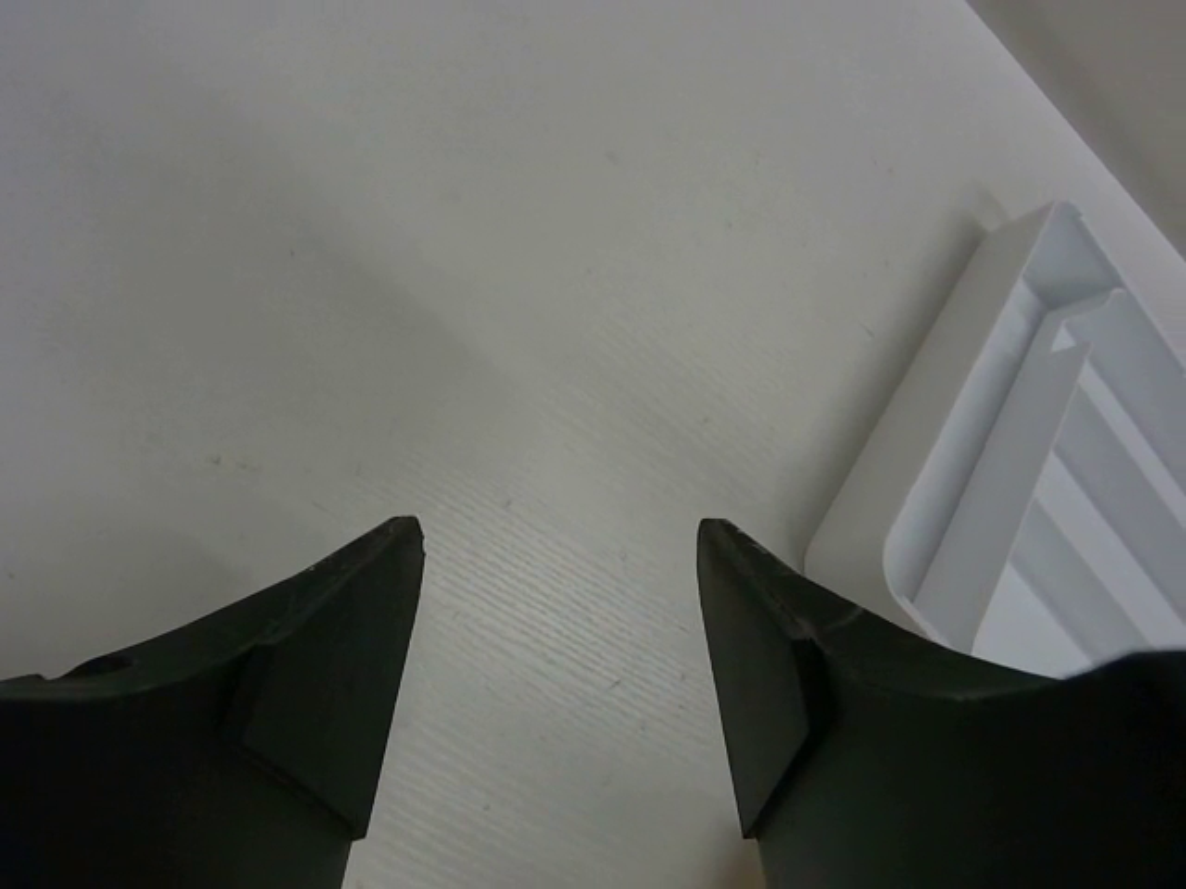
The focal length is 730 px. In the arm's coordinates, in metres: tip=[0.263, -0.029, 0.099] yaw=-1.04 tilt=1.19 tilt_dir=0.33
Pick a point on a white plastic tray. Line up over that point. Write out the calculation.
White plastic tray: pixel (1007, 519)
Where the gripper would land: (440, 574)
Gap right in the image ~ 0.245 m
Gap up in the image ~ 0.030 m
Image right, in the arm's axes = (cos(yaw), sin(yaw)) = (cos(-1.04), sin(-1.04)) = (0.506, -0.862)
Image up, in the arm's axes = (-sin(yaw), cos(yaw)) = (0.862, 0.506)
Move = gap right * image right + gap up * image up = 0.245 * (0.506, -0.862) + 0.030 * (0.862, 0.506) = (0.150, -0.196) m
New position = tip + move = (0.263, -0.029) + (0.150, -0.196) = (0.413, -0.225) m
Distance to move = sqrt(0.150**2 + (-0.196)**2) = 0.247 m
Lined up before moving (within 0.02 m)? 0.247 >= 0.02, so no
